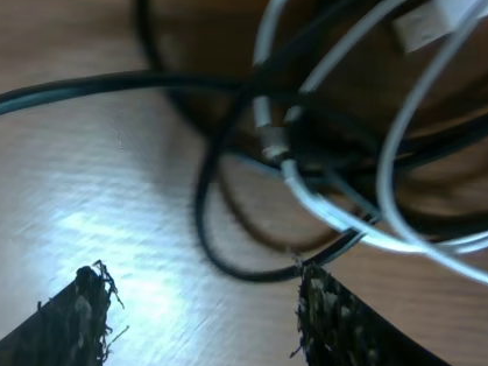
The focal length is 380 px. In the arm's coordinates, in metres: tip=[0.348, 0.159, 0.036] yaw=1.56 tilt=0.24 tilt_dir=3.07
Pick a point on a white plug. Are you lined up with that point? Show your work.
White plug: at (432, 21)
Where the gripper would land: (192, 235)
Gap right in the picture: about 0.078 m
Gap up in the picture: about 0.076 m
Picture right, in the arm's axes = (cos(yaw), sin(yaw)) = (cos(1.56), sin(1.56)) = (0.011, 1.000)
Picture up, in the arm's axes = (-sin(yaw), cos(yaw)) = (-1.000, 0.011)
Move = gap right * picture right + gap up * picture up = 0.078 * (0.011, 1.000) + 0.076 * (-1.000, 0.011) = (-0.075, 0.079) m
Target = tip + move = (0.348, 0.159) + (-0.075, 0.079) = (0.273, 0.238) m
Length of the move = sqrt((-0.075)^2 + 0.079^2) = 0.109 m
Lined up (within 0.02 m)? 0.109 >= 0.02, so no
